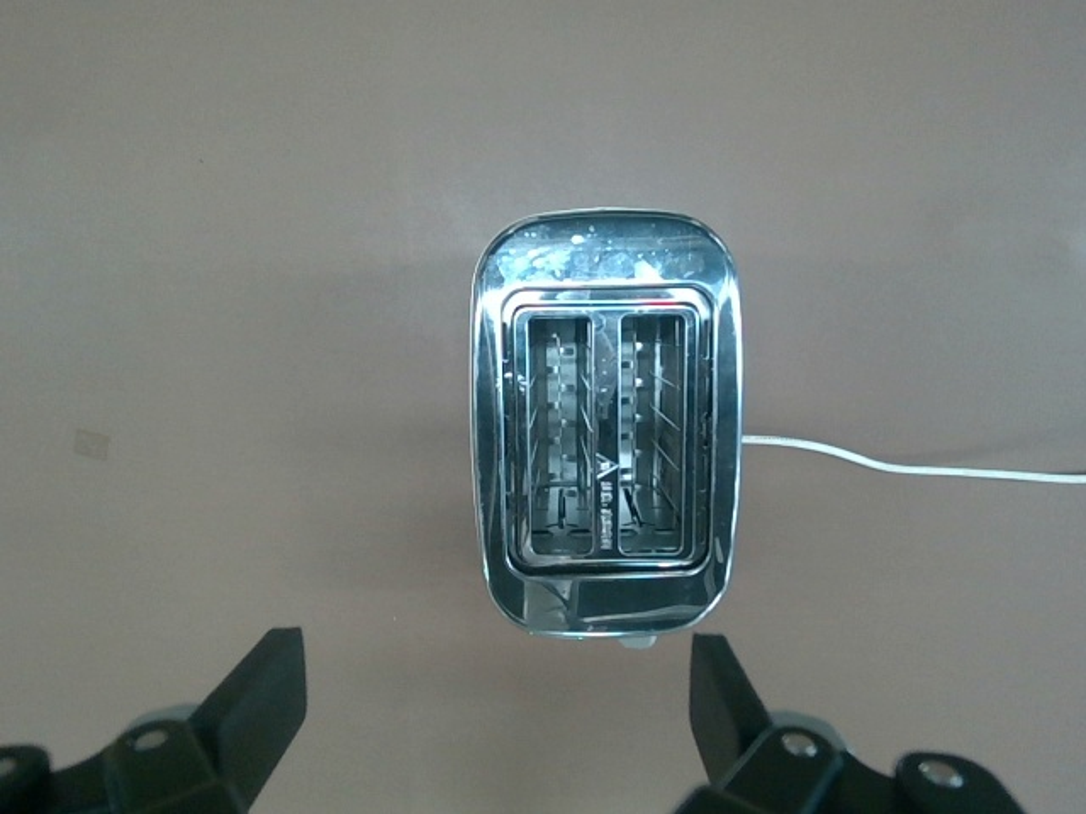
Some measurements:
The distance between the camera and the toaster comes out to 38 cm.
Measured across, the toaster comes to 15 cm.
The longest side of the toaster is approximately 25 cm.
